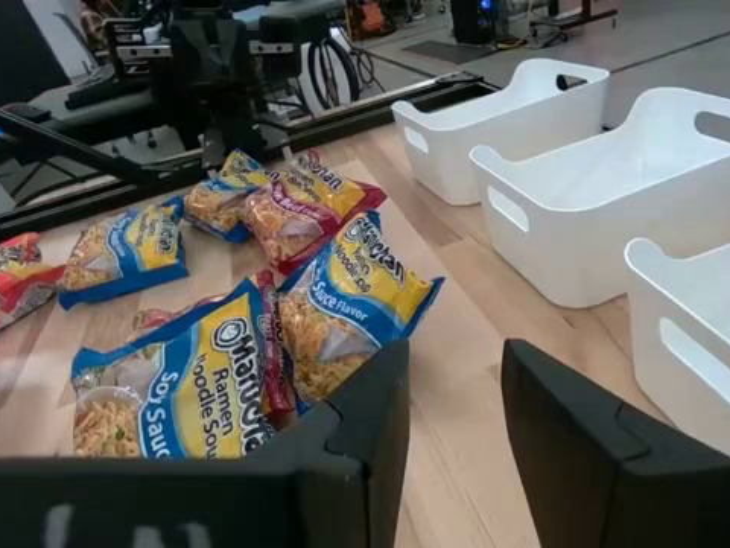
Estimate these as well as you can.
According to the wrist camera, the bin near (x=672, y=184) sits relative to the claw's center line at 0.4 cm up.
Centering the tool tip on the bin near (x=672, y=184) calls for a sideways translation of 15.0 cm to the right.
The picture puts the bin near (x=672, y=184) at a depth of 29.7 cm.
